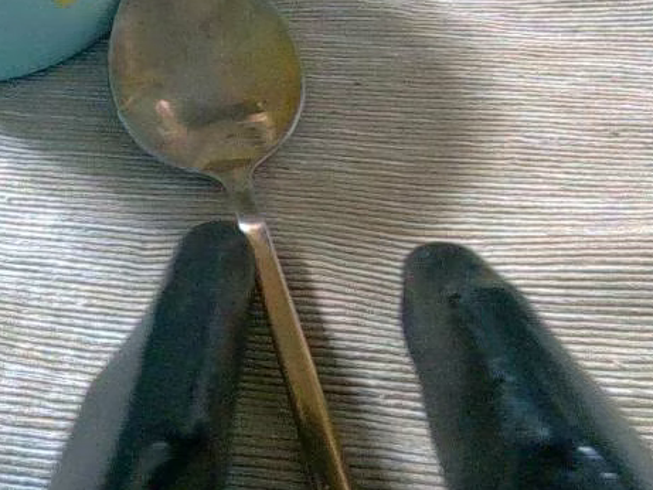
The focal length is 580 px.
- nearer the camera, pixel <487, 401> or pixel <301, 201>: pixel <487, 401>
- camera-to-spoon located at <214, 94> distance: 11.3 centimeters
- pixel <242, 106> distance from viewpoint: 11.3 centimeters
- farther item, pixel <629, 187> vs pixel <208, 378>: pixel <629, 187>
- depth at pixel <357, 258>: 10.2 centimeters
- camera-to-pixel <523, 29> distance: 12.7 centimeters
